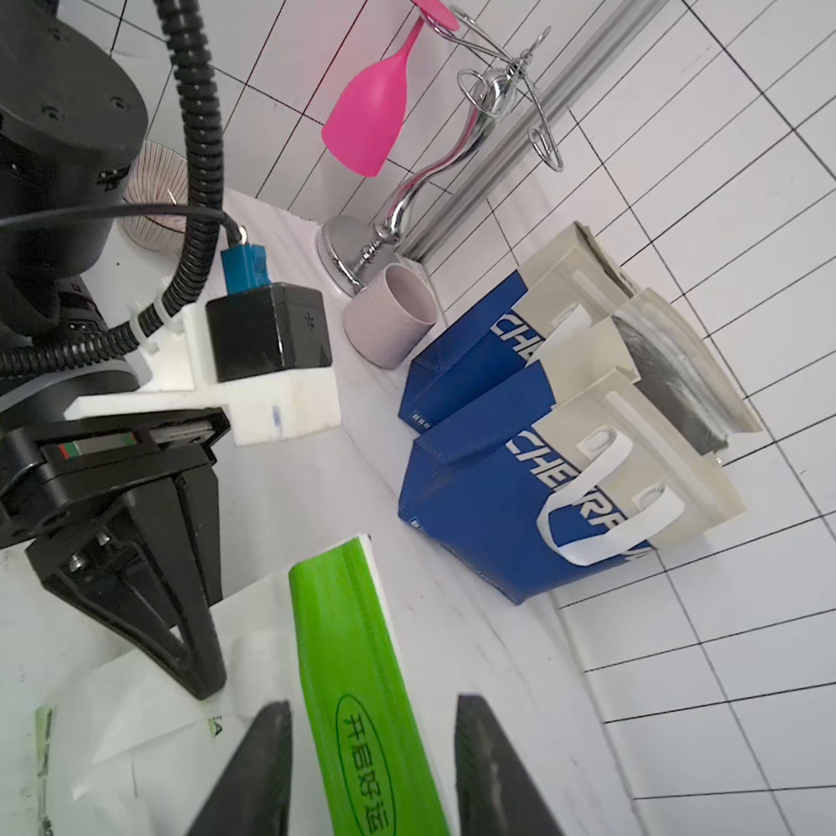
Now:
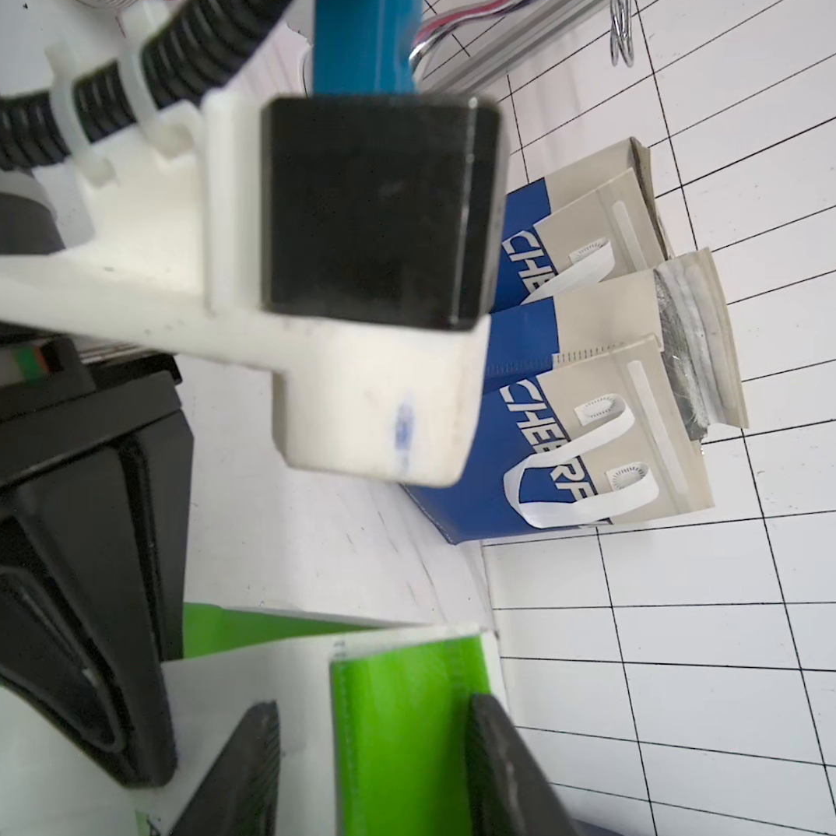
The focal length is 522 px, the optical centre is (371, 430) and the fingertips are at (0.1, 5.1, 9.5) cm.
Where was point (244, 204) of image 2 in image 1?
[194, 341]
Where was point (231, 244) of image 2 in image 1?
[191, 359]
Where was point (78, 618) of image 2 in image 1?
[160, 568]
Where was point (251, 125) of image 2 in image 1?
[201, 314]
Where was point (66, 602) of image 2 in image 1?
[153, 559]
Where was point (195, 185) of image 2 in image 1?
[186, 344]
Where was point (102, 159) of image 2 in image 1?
[152, 342]
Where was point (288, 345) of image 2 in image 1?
[224, 394]
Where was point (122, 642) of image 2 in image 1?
[185, 588]
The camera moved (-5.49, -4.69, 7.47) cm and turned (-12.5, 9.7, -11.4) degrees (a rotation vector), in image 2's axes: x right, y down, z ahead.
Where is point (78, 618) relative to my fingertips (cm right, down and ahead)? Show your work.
In image 1: (160, 568)
Lens distortion: small
Without the rotation = (160, 568) rotated by (12.5, -9.7, 11.4) degrees = (42, 403)
Shift in y = 403 - 618 = -215 px
Pixels from centre = 403 - 430 = -27 px
Depth = (focal length * move down - pixels from centre * move ahead) / shift = (522 * (-4.69) - (-27) * 7.47) / (-215) = (-2448.18 - (-201.69)) / (-215) = -2246.49 / (-215) = 10.4 cm
Right of the camera ≈ -5.8 cm
Down from the camera ≈ 3.5 cm
Offset = (right, down, depth) - fingertips = (-5.8, 3.5, 10.4) - (0.1, 5.1, 9.5) = (-5.9, -1.6, 0.9) cm
Would the fingertips close on that exact spot? no
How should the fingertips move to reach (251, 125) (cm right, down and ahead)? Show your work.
In image 1: (201, 314)
Lens distortion: small
Without the rotation = (201, 314) rotated by (12.5, -9.7, 11.4) degrees = (120, 125)
Shift in x = 120 - 251 = -131 px
Pixels from centre = 120 - 371 = -251 px
Depth = (focal length * move right - pixels from centre * move ahead) / shift = (522 * (-5.49) - (-251) * 7.47) / (-131) = (-2865.78 - (-1874.97)) / (-131) = -990.81 / (-131) = 7.6 cm
Right of the camera ≈ -1.7 cm
Down from the camera ≈ -4.2 cm
Offset = (right, down, depth) - fingertips = (-1.7, -4.2, 7.6) - (0.1, 5.1, 9.5) = (-1.8, -9.3, -1.9) cm
Would the fingertips close on that exact spot? no
